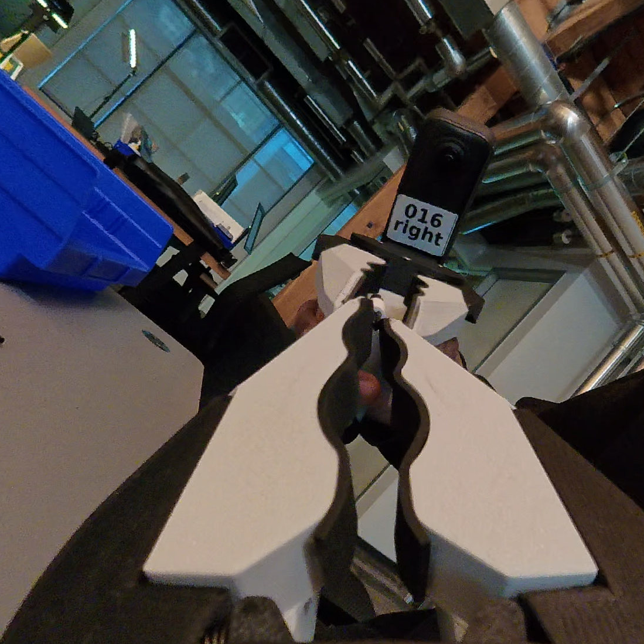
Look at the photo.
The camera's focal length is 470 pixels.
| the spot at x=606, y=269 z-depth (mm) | 2847 |
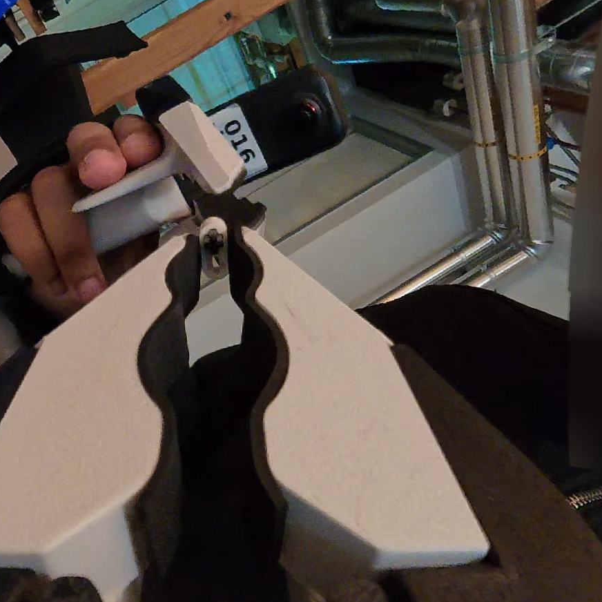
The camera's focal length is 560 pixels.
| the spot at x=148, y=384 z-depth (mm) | 86 |
